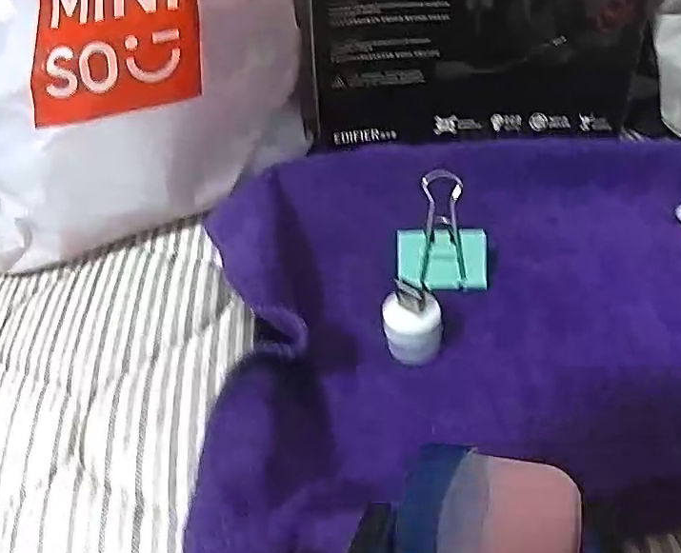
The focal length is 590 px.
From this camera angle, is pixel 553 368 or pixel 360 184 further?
pixel 360 184

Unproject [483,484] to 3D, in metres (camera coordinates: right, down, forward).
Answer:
(0.027, 0.040, 0.104)

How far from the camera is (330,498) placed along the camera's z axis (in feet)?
0.573

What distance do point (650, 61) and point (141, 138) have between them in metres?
0.352

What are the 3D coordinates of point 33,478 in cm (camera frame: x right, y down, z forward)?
(-14.4, 8.1, 22.9)

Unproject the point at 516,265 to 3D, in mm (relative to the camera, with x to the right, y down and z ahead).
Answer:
(86, -6, 280)

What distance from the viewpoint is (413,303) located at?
0.750 ft

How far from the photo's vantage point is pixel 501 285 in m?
0.270

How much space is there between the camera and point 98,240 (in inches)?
12.71

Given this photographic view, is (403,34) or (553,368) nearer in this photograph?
(553,368)

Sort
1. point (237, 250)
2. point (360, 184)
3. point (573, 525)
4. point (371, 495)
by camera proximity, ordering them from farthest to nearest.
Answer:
point (360, 184)
point (237, 250)
point (371, 495)
point (573, 525)

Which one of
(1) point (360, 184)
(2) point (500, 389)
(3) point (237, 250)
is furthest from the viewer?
(1) point (360, 184)

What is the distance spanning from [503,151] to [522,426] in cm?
16.1

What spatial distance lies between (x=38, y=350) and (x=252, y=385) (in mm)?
161

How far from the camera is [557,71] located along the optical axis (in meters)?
0.343

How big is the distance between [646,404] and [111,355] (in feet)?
0.815

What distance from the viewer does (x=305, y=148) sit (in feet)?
1.216

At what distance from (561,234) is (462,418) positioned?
130mm

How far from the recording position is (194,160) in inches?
12.04

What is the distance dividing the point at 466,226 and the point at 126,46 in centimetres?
19.6

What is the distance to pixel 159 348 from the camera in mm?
275

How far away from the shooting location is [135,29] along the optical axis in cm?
24.1

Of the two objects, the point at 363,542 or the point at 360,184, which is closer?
the point at 363,542
